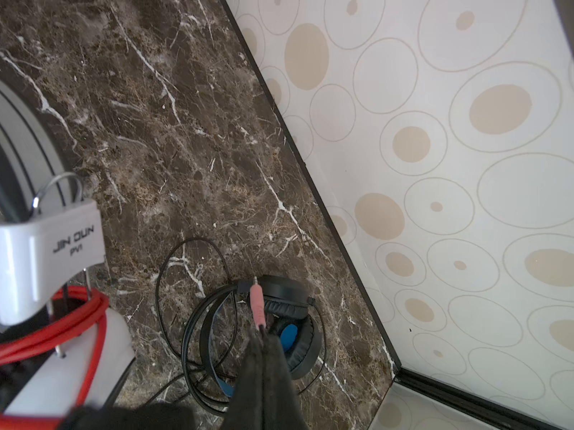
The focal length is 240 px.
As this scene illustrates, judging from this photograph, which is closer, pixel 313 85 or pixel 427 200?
pixel 427 200

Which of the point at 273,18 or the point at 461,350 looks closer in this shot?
the point at 273,18

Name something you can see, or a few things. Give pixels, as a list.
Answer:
- pink plug (257, 305)

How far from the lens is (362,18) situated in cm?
38.5

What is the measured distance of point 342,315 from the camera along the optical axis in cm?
56.0

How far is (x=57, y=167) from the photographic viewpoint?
0.090 meters

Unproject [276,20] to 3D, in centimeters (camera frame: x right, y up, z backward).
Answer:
(-2.3, 35.9, -47.3)

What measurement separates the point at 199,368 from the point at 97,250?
332 millimetres

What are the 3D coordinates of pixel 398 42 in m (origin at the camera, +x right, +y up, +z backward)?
(0.161, 0.238, -0.370)

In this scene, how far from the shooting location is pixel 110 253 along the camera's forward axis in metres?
0.317

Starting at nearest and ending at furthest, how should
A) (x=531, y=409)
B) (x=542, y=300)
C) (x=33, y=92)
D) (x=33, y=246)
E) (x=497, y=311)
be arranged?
1. (x=33, y=246)
2. (x=33, y=92)
3. (x=542, y=300)
4. (x=497, y=311)
5. (x=531, y=409)

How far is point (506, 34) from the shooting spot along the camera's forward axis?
302 mm

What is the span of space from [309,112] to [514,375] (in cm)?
60.7

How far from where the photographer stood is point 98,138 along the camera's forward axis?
32.6 cm

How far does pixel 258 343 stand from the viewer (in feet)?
0.291

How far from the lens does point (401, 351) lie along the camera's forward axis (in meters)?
0.667

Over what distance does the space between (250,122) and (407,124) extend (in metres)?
0.283

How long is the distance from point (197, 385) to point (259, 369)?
1.212ft
